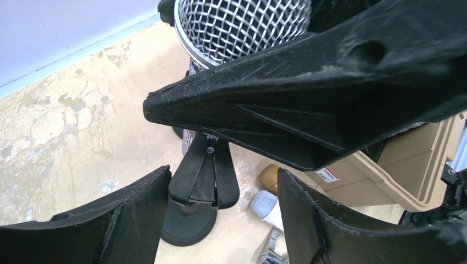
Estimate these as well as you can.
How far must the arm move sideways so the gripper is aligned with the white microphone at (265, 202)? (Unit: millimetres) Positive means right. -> 57
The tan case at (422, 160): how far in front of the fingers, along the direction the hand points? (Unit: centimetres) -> 14.1
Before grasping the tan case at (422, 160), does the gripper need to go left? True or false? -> false
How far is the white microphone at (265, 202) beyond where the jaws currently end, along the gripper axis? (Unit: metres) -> 0.103
